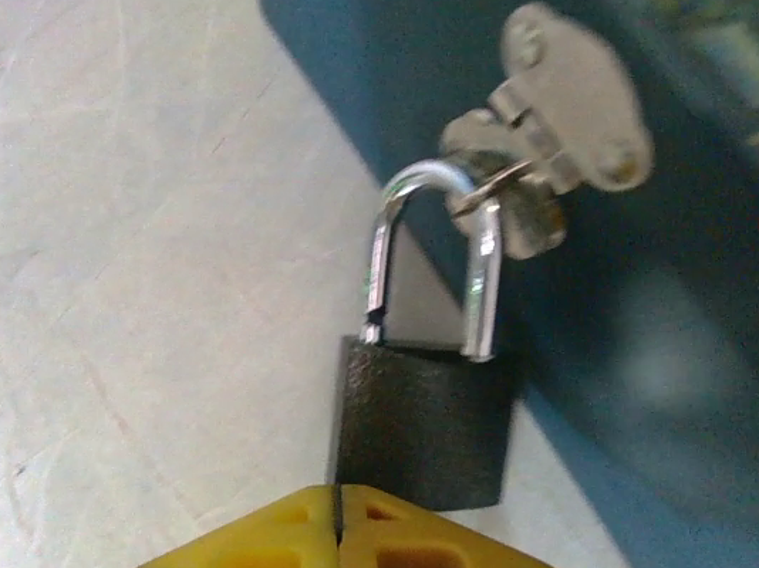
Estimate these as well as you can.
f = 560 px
Q: Figure out the distance from the fingertips to the padlock @ x=421, y=425.
A: 2.1 cm
